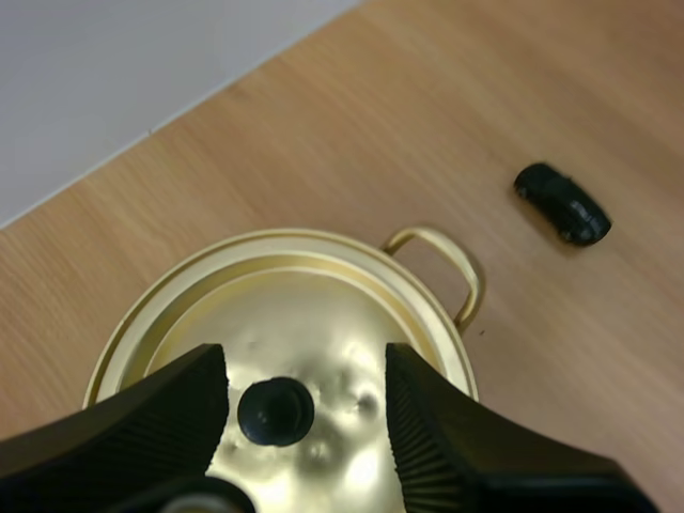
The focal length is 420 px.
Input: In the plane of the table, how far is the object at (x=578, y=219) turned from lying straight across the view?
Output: about 54°
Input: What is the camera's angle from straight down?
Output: about 20°
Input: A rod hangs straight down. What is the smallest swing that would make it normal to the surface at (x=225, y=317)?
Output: about 6°
